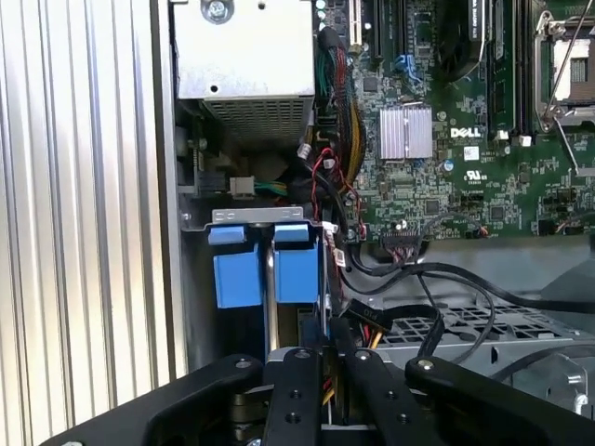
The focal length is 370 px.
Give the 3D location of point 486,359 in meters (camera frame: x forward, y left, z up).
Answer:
(0.244, -0.126, -0.088)

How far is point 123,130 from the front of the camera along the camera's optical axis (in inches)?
13.05

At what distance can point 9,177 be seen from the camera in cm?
33.0

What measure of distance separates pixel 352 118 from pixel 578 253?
0.855 ft

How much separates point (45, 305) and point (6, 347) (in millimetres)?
55

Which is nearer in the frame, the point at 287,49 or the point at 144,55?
the point at 287,49

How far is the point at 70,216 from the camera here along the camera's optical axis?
334mm

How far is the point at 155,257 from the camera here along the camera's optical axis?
1.111 feet

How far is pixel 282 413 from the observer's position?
81 millimetres

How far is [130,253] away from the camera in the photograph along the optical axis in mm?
338

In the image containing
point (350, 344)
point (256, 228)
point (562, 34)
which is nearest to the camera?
point (350, 344)

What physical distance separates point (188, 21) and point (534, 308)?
0.31 metres

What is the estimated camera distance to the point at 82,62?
0.33m

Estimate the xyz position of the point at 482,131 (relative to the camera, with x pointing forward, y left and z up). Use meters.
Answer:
(0.316, -0.159, 0.083)

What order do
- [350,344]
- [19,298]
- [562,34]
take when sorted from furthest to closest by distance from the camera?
[19,298], [562,34], [350,344]

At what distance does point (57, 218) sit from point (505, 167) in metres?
0.41

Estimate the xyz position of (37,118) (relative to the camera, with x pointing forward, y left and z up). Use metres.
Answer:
(0.327, 0.235, 0.098)

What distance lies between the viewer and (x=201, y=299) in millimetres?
199

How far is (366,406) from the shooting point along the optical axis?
8.6cm

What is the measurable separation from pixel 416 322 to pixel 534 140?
185 mm

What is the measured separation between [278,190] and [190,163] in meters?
0.07

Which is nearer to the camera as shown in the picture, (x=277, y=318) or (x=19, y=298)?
(x=277, y=318)
